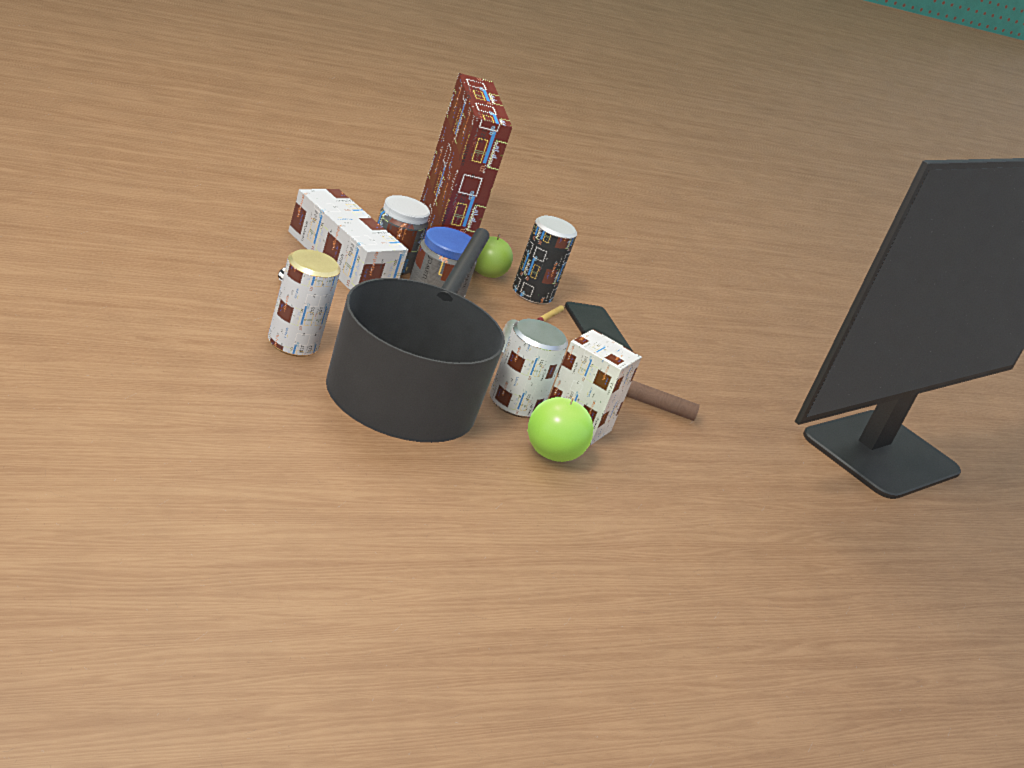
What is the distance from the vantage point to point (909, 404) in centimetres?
195.3

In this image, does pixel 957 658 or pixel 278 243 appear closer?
pixel 957 658

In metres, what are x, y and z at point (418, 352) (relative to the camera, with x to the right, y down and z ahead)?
(-0.123, -0.041, 1.762)

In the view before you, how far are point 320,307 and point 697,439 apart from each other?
0.55 meters

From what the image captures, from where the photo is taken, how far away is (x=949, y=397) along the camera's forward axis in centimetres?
224.3

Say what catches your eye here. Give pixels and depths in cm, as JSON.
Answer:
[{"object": "can", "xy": [303, 302], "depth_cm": 165.0}]

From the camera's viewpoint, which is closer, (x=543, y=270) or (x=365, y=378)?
(x=365, y=378)

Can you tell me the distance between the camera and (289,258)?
1648mm

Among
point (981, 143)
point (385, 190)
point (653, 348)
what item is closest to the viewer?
point (653, 348)

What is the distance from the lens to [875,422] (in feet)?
6.38

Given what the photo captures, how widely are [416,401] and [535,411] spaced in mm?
161

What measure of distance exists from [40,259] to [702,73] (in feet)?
7.67

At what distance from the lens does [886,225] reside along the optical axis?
9.745 ft

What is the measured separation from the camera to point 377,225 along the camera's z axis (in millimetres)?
1937

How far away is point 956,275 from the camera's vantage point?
177.6cm

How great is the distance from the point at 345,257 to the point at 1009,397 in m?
1.20

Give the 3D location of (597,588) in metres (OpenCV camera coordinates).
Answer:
(0.094, 0.224, 1.470)

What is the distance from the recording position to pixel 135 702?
112.7 centimetres
